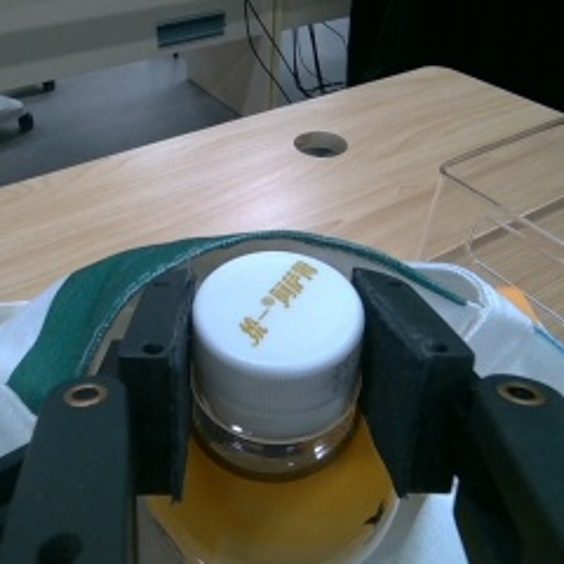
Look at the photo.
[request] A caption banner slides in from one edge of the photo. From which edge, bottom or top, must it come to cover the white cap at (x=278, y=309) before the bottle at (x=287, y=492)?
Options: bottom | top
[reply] top
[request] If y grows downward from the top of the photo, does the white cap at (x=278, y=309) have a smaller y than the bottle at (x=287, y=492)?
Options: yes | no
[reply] yes
